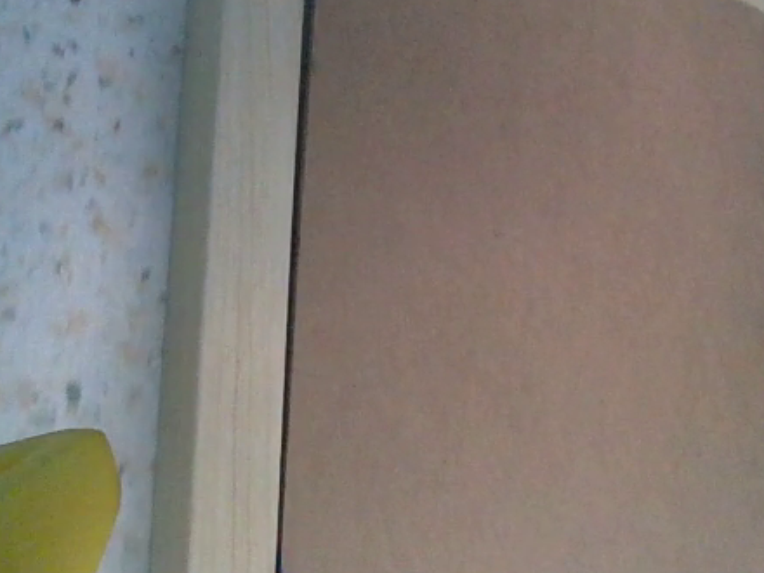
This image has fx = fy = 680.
Question: Does this frame include the wooden rail?
Answer: yes

Question: Give the pixel coordinates of a brown board.
Answer: x=579, y=294

